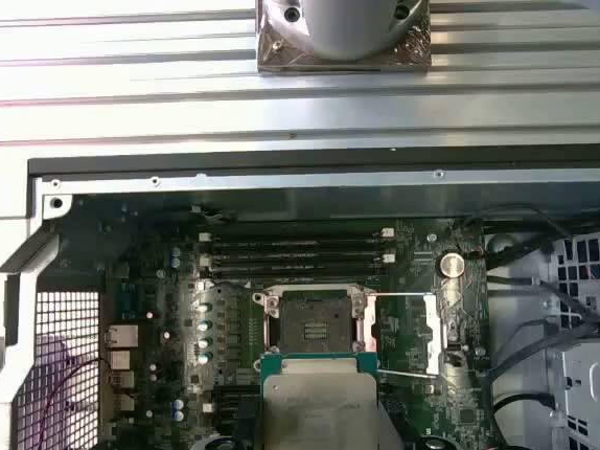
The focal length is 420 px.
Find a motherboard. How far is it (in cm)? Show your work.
Location: (209, 295)
Opposite edges: (107, 339), (487, 337)
Size in pixels = √((487 − 107)² + (339 − 337)²) = 380 px
Real size ≈ 30.2 cm
Distance from the camera = focal length × real size / size in pixels = 420 × 30.2 / 380 = 33.4 cm
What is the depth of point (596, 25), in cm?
37.5
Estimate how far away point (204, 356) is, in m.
0.333
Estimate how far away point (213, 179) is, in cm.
20.2
